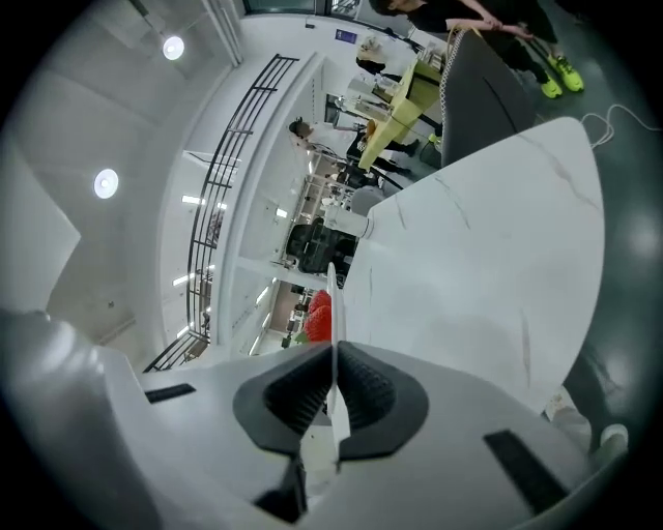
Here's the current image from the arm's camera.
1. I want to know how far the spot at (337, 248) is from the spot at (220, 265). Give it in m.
2.830 m.
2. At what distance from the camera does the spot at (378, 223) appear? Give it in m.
0.551 m.
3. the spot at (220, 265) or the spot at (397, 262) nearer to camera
The spot at (397, 262).
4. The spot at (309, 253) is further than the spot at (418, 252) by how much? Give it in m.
1.081 m.
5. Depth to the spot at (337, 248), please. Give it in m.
1.453 m.
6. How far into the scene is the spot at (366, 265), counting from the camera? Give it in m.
0.555 m.
